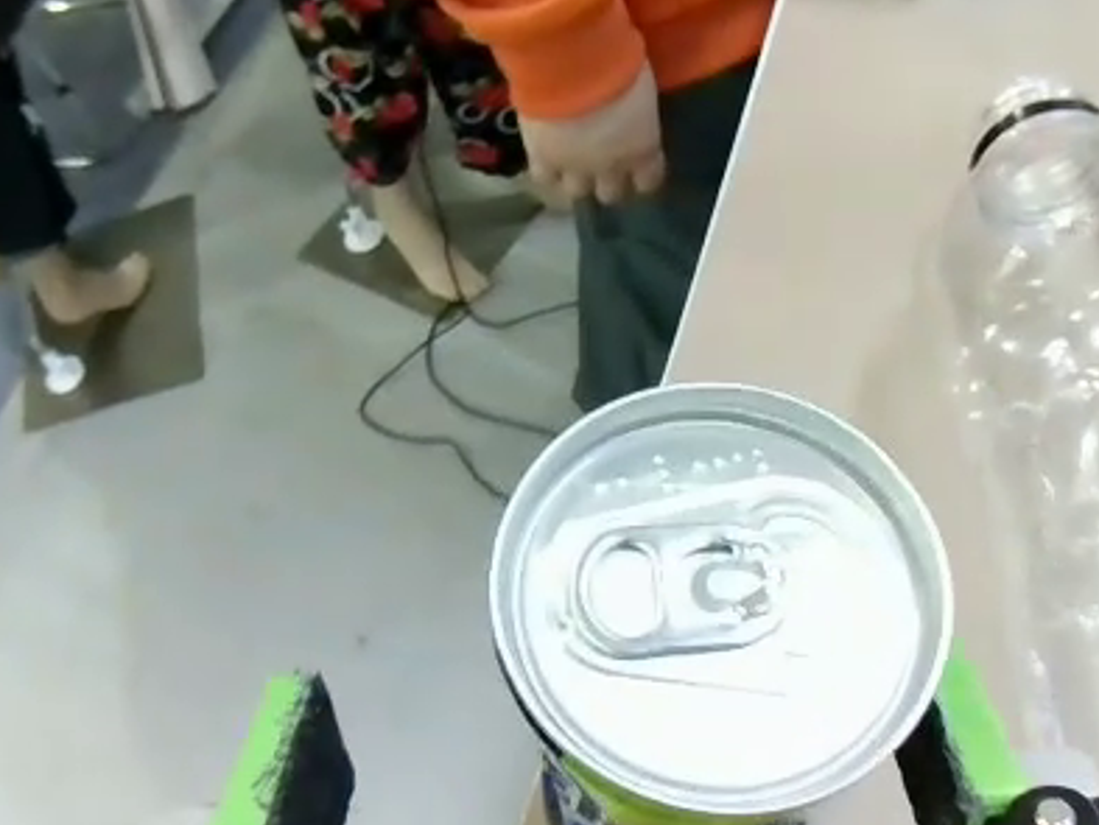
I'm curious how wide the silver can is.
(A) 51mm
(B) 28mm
(A) 51mm
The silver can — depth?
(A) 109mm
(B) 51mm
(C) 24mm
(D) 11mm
(A) 109mm
